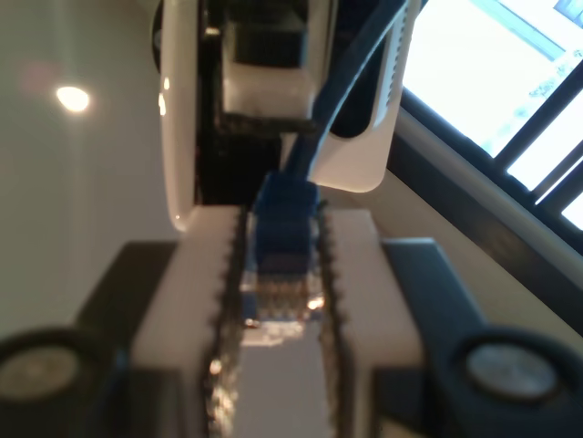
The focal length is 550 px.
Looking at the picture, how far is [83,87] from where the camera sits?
1.661 meters

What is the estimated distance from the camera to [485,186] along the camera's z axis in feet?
6.385

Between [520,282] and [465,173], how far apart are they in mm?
437

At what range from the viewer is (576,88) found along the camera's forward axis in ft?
6.474

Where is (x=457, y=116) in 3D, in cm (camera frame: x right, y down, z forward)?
(63.3, -39.9, 209.6)

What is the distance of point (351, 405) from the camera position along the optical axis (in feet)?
0.239

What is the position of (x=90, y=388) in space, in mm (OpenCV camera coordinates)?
(-24, 20, 67)

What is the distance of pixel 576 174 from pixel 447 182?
1.494ft

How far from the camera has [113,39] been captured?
1713 millimetres

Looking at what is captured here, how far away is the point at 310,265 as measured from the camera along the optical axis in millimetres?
107

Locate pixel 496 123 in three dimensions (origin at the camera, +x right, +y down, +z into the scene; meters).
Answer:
(0.780, -0.372, 2.100)

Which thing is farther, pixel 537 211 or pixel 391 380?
pixel 537 211

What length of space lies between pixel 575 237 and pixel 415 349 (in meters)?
2.156

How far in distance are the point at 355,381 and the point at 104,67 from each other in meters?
1.782

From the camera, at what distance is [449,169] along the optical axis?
6.427 feet

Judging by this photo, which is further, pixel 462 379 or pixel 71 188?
pixel 71 188

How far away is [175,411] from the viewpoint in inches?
2.79

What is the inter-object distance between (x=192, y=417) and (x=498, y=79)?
7.389 ft

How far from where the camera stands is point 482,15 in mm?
2095

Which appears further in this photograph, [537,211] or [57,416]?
[537,211]

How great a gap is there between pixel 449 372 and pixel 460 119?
2.158 m
